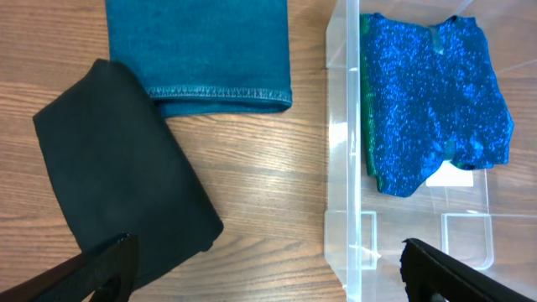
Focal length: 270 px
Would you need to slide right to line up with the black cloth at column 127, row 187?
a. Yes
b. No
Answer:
b
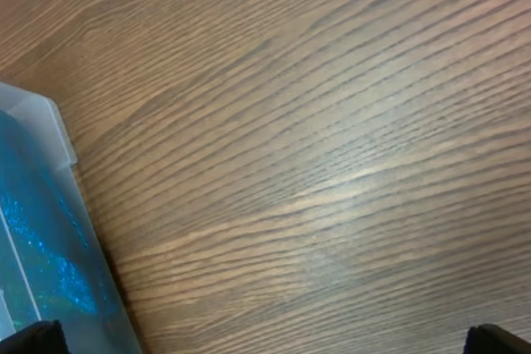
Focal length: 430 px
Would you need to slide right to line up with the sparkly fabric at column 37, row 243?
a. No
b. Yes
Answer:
a
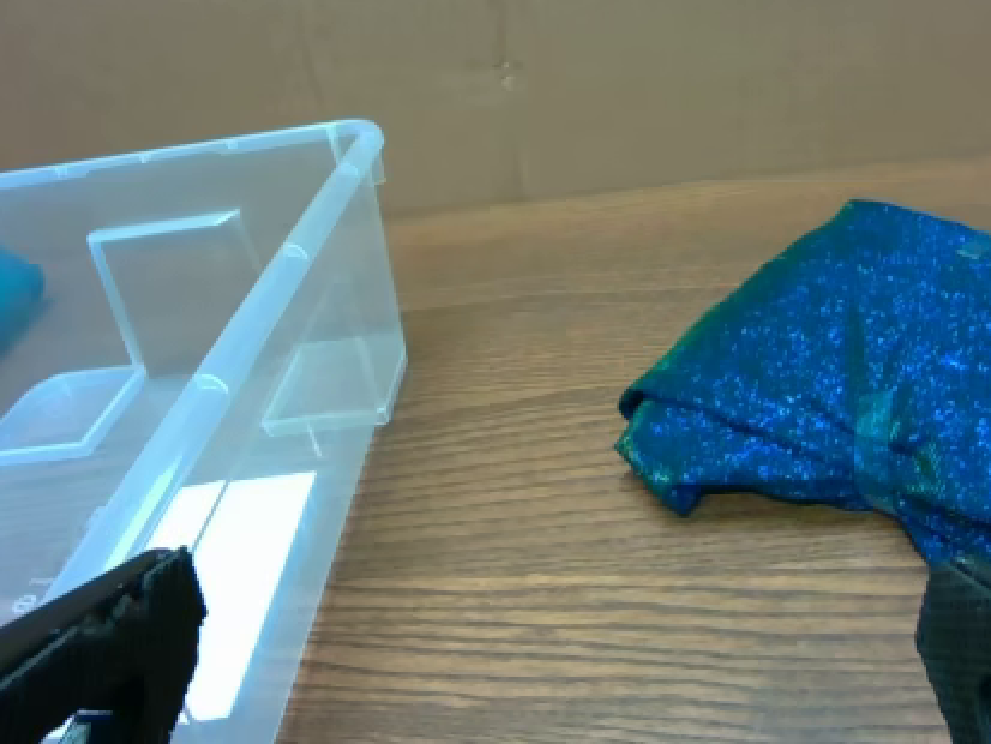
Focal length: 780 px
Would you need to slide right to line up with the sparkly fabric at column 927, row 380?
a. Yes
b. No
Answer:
a
